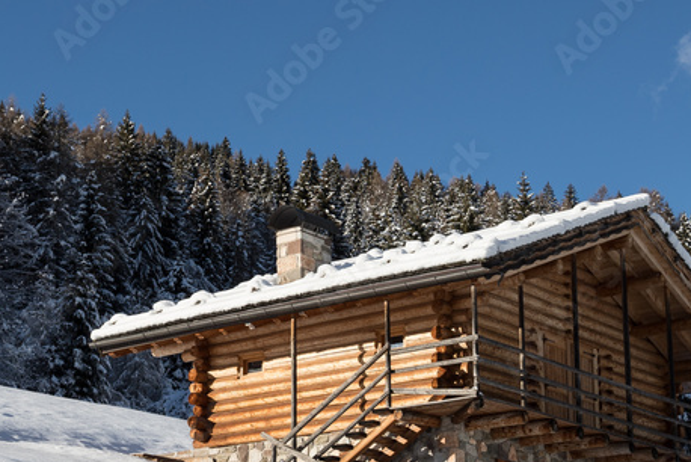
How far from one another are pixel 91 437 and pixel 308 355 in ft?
15.0

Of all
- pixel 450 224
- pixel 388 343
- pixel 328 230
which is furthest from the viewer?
pixel 450 224

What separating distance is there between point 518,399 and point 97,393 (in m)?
29.2

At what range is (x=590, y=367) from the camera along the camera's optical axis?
75.0ft

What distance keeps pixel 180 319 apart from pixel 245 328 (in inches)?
48.7

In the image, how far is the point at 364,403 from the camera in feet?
61.7

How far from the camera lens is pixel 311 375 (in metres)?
20.1

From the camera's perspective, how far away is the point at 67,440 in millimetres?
19787

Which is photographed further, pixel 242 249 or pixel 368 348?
pixel 242 249

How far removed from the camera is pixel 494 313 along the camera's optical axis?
19.5 metres

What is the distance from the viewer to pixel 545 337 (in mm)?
21190

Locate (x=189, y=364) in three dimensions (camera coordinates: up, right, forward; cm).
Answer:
(-274, -319, 2213)

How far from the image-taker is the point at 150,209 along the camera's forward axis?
60.9 meters

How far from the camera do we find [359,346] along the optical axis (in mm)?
19618

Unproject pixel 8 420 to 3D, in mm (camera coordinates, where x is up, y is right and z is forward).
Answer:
(-3475, -6178, 19473)

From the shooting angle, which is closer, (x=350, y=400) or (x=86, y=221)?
(x=350, y=400)

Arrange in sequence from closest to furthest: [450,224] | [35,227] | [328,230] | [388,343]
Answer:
[388,343] < [328,230] < [35,227] < [450,224]

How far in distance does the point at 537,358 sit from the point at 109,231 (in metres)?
39.9

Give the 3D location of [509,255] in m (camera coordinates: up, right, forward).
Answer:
(-0.39, 2.50, 17.27)

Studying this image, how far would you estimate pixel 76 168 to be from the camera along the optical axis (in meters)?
59.1

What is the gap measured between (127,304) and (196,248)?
1300 centimetres

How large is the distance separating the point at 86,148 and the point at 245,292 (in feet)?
152

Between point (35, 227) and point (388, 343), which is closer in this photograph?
point (388, 343)
